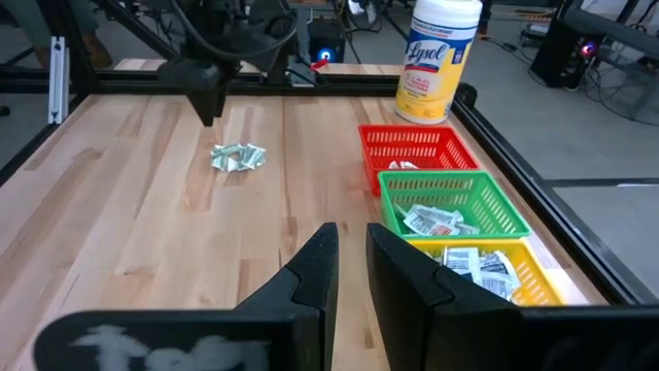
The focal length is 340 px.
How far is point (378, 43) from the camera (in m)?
3.42
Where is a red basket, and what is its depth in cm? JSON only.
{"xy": [428, 145], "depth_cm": 54.4}
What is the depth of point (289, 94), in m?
0.70
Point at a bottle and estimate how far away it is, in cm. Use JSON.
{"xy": [445, 19], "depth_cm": 52.7}
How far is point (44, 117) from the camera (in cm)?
57.1
